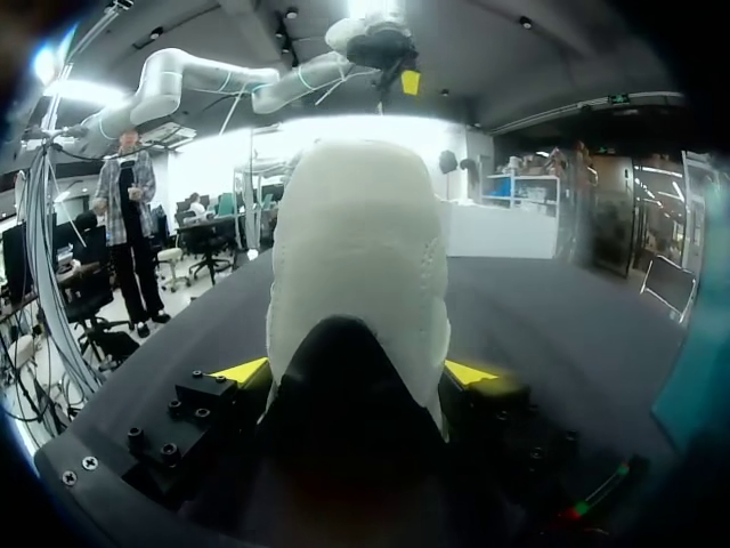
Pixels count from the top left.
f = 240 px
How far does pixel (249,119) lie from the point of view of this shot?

3554mm

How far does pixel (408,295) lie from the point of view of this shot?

70mm

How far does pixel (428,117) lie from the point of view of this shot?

3927mm

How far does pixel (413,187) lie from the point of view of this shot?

69mm

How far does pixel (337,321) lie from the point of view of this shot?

66mm

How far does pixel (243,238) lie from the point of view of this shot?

2130mm

